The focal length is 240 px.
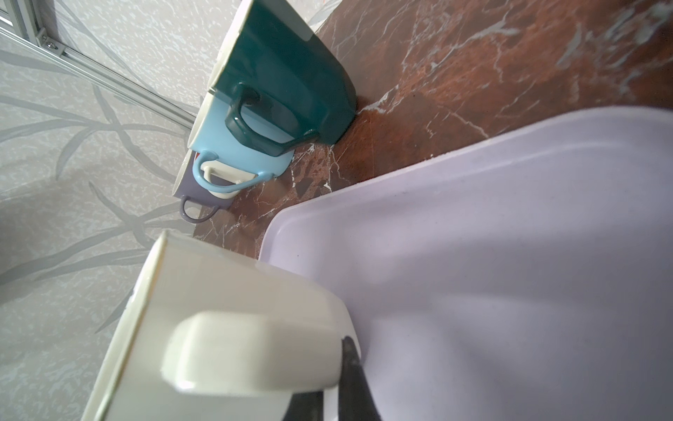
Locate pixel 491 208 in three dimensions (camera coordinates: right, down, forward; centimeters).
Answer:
(7.8, -0.2, 11.2)

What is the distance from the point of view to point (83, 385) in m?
0.48

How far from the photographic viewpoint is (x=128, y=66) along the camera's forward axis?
542mm

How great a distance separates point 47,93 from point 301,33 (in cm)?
68.3

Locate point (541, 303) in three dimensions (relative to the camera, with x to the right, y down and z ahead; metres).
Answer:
(0.081, 0.032, 0.090)

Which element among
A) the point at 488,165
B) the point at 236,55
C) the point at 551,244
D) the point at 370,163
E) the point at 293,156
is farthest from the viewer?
the point at 293,156

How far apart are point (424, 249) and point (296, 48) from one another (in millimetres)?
151

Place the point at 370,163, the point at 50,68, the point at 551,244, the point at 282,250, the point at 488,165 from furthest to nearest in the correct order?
the point at 50,68, the point at 282,250, the point at 370,163, the point at 488,165, the point at 551,244

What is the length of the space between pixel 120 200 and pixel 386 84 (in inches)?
25.66

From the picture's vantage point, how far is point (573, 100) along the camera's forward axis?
0.10 metres

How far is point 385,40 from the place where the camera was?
22.5 cm

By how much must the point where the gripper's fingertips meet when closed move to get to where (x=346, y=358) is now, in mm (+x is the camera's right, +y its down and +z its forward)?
(7, -6, -17)

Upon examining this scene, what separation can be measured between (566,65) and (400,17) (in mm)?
156

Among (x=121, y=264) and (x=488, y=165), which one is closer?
(x=488, y=165)

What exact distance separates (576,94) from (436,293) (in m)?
0.10

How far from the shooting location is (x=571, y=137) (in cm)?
9.4

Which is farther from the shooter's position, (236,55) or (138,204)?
(138,204)

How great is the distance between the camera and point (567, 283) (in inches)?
3.39

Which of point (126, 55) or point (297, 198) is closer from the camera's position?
point (297, 198)

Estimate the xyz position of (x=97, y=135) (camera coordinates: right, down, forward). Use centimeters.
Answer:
(-53.5, -16.6, 55.0)

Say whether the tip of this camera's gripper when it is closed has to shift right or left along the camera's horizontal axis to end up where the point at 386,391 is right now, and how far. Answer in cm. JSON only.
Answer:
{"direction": "right", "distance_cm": 3.1}

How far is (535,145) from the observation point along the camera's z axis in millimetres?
102

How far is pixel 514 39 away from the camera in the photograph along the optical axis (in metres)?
0.13

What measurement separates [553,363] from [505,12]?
17.3 centimetres

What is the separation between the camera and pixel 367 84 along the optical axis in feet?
0.74

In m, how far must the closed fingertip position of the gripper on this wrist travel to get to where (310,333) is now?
0.03

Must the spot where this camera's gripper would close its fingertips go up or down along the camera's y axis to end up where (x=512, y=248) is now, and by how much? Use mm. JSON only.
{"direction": "up", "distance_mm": 36}
